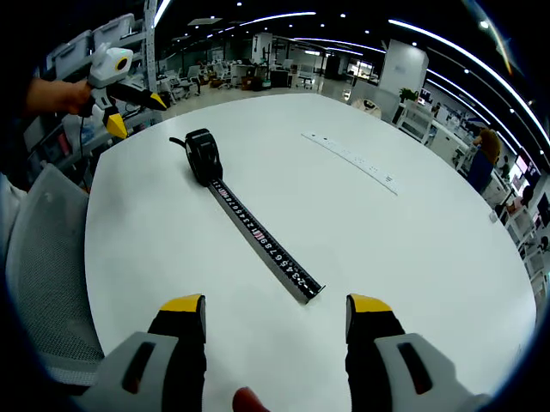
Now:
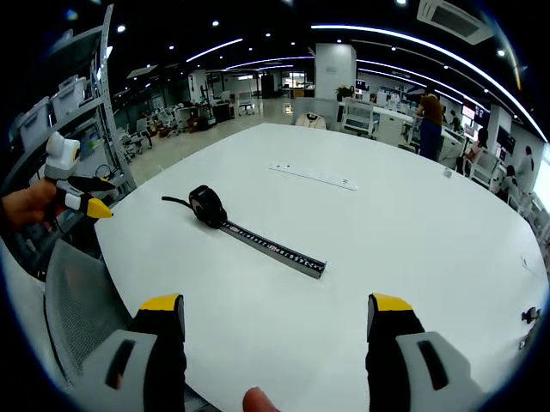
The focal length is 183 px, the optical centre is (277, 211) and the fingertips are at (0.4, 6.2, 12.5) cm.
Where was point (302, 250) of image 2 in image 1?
[300, 252]
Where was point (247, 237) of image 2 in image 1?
[234, 208]
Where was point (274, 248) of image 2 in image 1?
[260, 236]
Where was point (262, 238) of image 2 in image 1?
[251, 216]
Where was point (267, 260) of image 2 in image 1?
[246, 249]
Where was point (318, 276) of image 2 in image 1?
[305, 302]
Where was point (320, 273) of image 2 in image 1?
[308, 298]
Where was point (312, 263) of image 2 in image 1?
[303, 278]
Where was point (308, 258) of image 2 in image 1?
[300, 270]
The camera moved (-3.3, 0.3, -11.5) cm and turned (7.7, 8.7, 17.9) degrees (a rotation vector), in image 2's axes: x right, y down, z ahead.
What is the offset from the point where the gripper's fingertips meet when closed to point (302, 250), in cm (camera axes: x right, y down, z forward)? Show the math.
Match in image 1: (300, 252)
Lens distortion: small
Without the rotation = (300, 252) rotated by (-7.7, -8.7, -17.9) degrees = (288, 273)
Parallax in y = 273 − 250 = 23 px
Pixels from centre = 273 − 211 = 62 px
Depth = (focal length × move down − pixels from centre × move ahead) ÷ parallax = (183 × 0.3 − 62 × (-11.5)) ÷ 23 = (54.9 − (-713)) ÷ 23 = 767.9 ÷ 23 = 33.4 cm
Right of the camera ≈ 4.7 cm
Down from the camera ≈ 7.2 cm
From the fingertips = (right, down, depth) − fingertips = (4.7, 7.2, 33.4) − (0.4, 6.2, 12.5) = (4.3, 1.0, 20.9) cm
Between the fingers? no
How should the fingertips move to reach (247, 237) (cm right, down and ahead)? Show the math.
Match in image 1: (234, 208)
Lens distortion: small
Without the rotation = (234, 208) rotated by (-7.7, -8.7, -17.9) degrees = (208, 252)
Parallax in x = 208 − 247 = -39 px
Pixels from centre = 208 − 277 = -69 px
Depth = (focal length × move right − pixels from centre × move ahead) ÷ parallax = (183 × (-3.3) − (-69) × (-11.5)) ÷ (-39) = (-603.9 − 793.5) ÷ (-39) = -1397.4 ÷ (-39) = 35.8 cm
Right of the camera = (x − centre x) × depth ÷ focal length = (247 − 277) × 35.8 ÷ 183 = -5.9 cm
Down from the camera = (y − centre y) × depth ÷ focal length = (237 − 211) × 35.8 ÷ 183 = 5.1 cm
From the fingertips = (right, down, depth) − fingertips = (-5.9, 5.1, 35.8) − (0.4, 6.2, 12.5) = (-6.3, -1.1, 23.3) cm
Between the fingers? no
